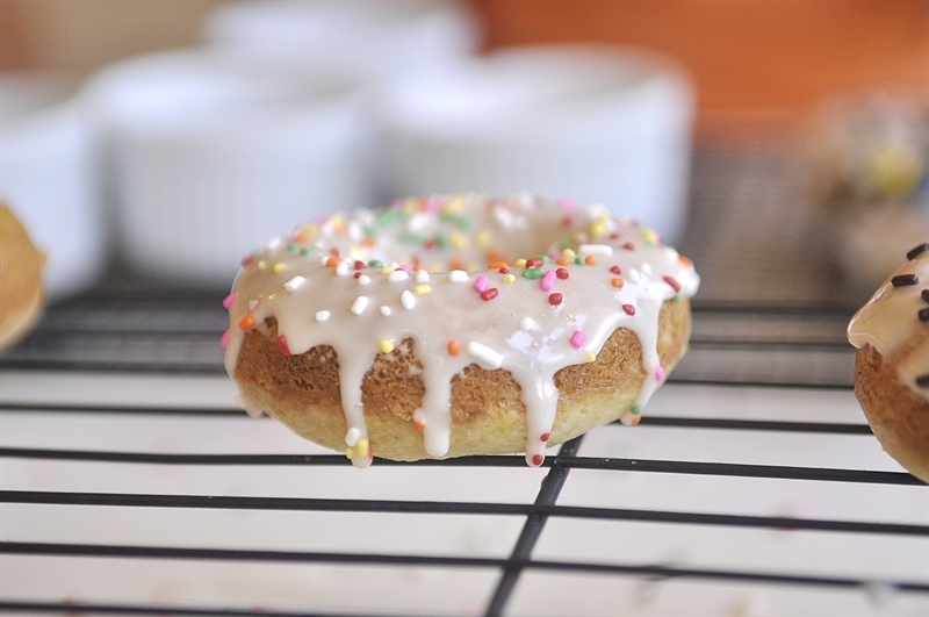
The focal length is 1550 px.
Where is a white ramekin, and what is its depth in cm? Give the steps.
Location: (547, 129)
Edges: (377, 122), (689, 136)
Apparent size = √((689 - 377)² + (136 - 122)²) = 312 px
True size ≈ 8.8 cm
Distance from the camera = focal length · true size / apparent size = 1550 · 8.8 / 312 = 43.7 cm
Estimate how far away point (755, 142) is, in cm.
53.0
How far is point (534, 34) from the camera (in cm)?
55.9
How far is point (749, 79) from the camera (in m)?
0.55
